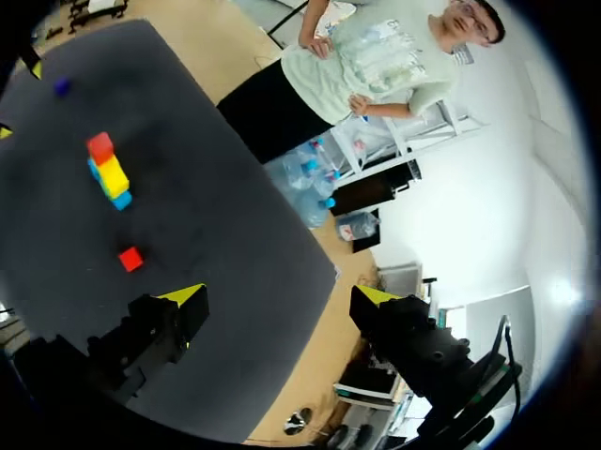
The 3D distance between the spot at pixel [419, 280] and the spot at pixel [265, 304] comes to 83 in.
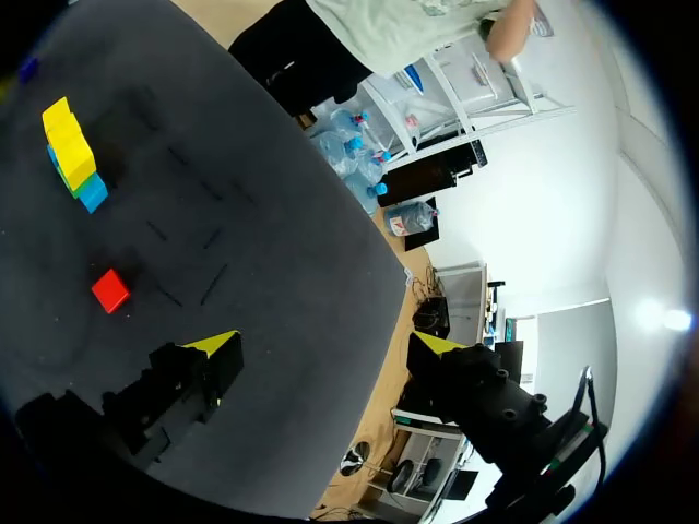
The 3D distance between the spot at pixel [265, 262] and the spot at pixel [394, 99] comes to 52 in.
